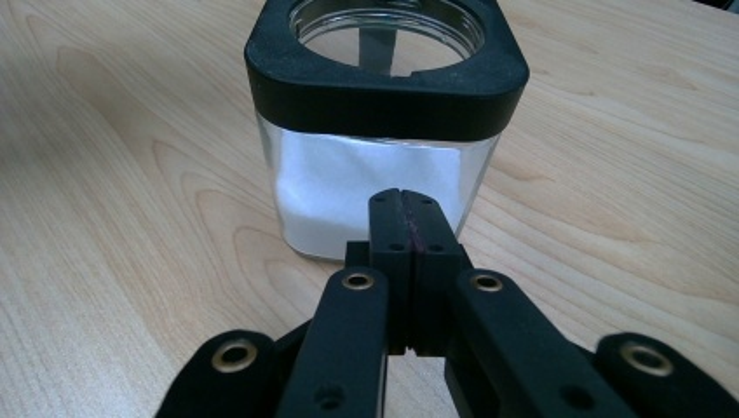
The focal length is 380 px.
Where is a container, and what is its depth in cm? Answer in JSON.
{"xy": [389, 79], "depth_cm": 8.9}
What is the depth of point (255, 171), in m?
0.181
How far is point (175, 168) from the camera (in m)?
0.179
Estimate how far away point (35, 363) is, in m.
0.120
